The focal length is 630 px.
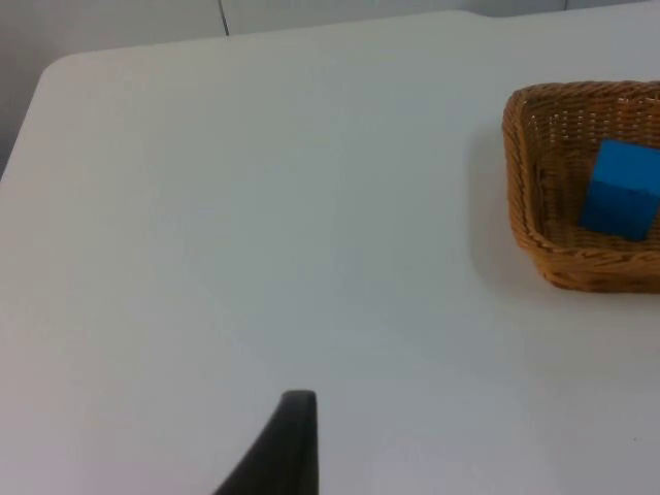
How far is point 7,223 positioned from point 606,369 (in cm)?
50.7

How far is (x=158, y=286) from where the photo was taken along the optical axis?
0.510 m

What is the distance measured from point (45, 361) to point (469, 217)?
0.350 m

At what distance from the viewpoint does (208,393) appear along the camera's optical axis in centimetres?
44.4

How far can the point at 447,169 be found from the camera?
57.1 centimetres

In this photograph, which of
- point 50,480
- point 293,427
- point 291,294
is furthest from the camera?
point 291,294

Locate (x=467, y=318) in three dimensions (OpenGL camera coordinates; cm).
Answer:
(9.8, -4.3, -46.7)

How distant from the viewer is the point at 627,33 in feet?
2.233

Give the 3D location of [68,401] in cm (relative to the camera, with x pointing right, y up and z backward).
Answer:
(-18.7, -10.0, -44.8)

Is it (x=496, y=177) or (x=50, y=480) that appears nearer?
(x=50, y=480)

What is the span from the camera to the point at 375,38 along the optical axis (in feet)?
2.350

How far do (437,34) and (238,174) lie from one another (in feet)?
0.965

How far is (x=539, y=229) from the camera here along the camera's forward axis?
19.37 inches

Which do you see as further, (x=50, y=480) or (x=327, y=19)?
(x=327, y=19)

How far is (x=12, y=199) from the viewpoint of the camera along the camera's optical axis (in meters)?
0.590

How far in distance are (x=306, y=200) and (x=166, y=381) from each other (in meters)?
0.200

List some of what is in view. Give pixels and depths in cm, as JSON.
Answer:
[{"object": "blue cube", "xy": [622, 190], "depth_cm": 45.7}, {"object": "basket", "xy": [536, 237], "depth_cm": 42.9}]

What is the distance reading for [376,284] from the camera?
0.493 m
